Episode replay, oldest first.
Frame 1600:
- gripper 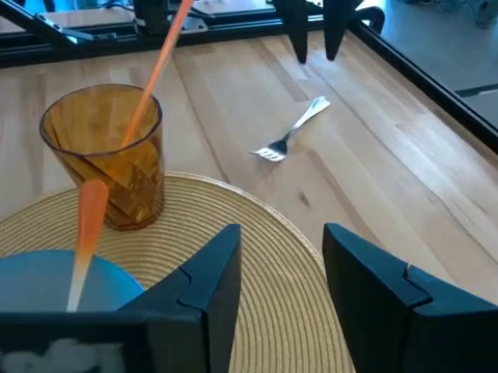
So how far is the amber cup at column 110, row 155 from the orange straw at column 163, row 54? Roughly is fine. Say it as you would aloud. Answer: ninety-two millimetres
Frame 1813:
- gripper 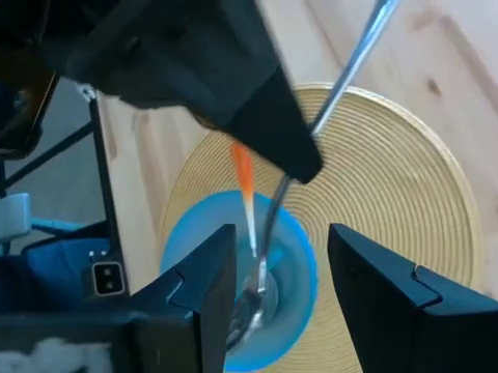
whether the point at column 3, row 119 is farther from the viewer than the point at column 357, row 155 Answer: no
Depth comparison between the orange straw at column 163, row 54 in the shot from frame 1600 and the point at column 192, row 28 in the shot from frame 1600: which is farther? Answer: the point at column 192, row 28 in the shot from frame 1600
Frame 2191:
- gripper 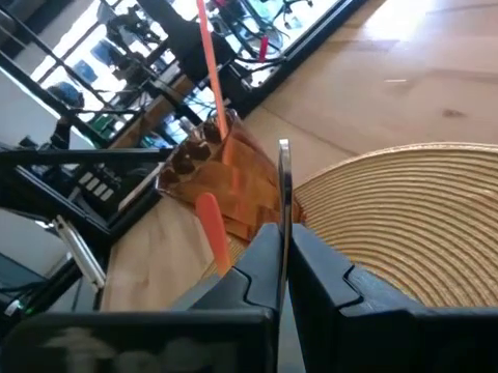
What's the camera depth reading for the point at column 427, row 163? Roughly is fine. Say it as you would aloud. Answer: two hundred fifty-one millimetres
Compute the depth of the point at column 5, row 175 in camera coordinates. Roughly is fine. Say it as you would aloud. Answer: five hundred twenty-nine millimetres
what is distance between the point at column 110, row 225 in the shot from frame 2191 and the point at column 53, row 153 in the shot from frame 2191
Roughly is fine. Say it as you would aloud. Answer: one hundred sixty-nine millimetres
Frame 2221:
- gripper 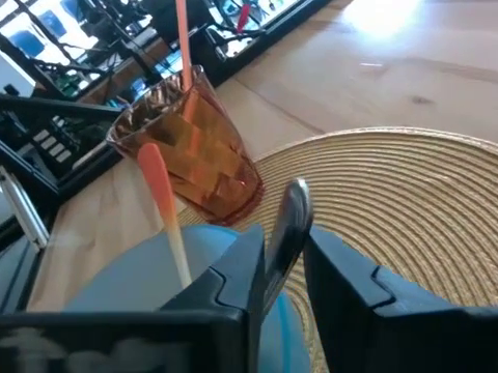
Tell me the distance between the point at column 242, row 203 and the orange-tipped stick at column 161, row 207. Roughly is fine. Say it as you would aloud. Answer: ninety-nine millimetres
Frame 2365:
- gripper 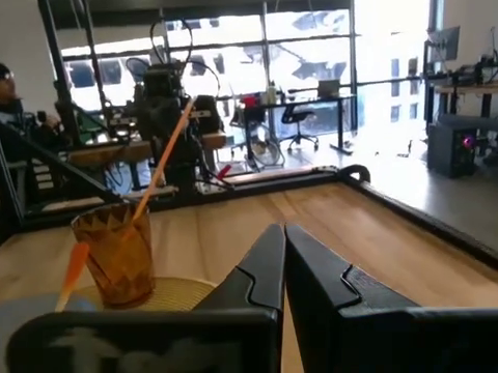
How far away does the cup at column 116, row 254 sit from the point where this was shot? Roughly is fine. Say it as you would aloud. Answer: three hundred eighty-three millimetres
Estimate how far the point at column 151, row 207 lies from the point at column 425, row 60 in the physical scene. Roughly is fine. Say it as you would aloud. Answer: three thousand eight hundred fifty-seven millimetres
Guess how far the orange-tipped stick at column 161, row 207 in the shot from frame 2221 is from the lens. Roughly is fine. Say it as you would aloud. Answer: one hundred ninety millimetres
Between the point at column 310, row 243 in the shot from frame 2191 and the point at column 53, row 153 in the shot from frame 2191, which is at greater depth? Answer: the point at column 53, row 153 in the shot from frame 2191
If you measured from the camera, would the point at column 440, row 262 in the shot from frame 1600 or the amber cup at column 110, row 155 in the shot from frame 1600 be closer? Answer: the amber cup at column 110, row 155 in the shot from frame 1600
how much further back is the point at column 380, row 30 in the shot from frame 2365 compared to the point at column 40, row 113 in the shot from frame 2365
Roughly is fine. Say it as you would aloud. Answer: two thousand five hundred forty-seven millimetres
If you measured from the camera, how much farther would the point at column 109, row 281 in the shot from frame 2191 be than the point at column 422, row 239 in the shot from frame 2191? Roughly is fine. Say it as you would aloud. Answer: three hundred eleven millimetres
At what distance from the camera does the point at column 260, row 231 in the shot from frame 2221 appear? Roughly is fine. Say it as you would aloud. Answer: one hundred millimetres
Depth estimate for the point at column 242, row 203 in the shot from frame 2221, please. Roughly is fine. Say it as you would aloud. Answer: two hundred seventy-nine millimetres
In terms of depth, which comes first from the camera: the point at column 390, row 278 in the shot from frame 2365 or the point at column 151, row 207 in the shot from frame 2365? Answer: the point at column 390, row 278 in the shot from frame 2365
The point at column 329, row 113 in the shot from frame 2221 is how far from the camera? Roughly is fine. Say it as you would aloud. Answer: three hundred thirty-one millimetres
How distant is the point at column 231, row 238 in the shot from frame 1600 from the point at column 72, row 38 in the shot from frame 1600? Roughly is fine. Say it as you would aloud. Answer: five hundred forty-six millimetres
